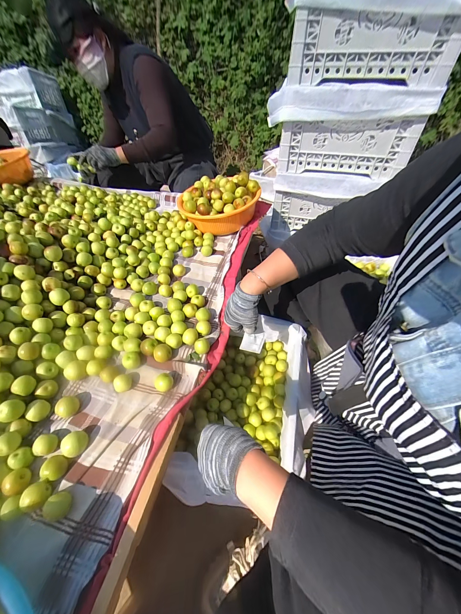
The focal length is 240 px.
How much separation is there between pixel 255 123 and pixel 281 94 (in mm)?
1318

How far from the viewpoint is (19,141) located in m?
1.686

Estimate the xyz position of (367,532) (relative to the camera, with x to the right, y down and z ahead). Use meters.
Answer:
(0.119, 0.197, 0.206)

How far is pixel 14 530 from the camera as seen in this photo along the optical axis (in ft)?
1.028

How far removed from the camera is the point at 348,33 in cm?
58.3

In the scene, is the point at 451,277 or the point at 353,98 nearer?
the point at 451,277

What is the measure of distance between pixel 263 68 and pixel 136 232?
1.612 metres

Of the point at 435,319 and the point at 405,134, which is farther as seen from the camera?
the point at 405,134

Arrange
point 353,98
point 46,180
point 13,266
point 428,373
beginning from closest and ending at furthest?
point 428,373 → point 13,266 → point 353,98 → point 46,180

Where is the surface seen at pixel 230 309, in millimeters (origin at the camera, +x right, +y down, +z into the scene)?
(0, 5, 448)

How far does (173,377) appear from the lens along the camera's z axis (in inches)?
17.79

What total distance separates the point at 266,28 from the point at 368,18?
1.231 meters

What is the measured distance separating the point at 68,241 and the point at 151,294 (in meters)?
0.249

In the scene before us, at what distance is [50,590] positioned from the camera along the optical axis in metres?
0.281

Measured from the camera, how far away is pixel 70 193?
0.899 m

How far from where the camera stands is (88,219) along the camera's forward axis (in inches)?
30.74

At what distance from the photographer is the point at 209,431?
0.323 m

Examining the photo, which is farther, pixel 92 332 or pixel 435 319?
pixel 92 332

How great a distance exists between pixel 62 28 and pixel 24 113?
1103mm

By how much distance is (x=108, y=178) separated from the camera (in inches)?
45.55

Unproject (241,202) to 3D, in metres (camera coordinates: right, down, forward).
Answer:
(0.031, -0.297, 0.675)

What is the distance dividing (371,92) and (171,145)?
0.823 m

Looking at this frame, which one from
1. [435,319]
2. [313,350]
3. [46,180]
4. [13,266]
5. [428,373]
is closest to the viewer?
[428,373]
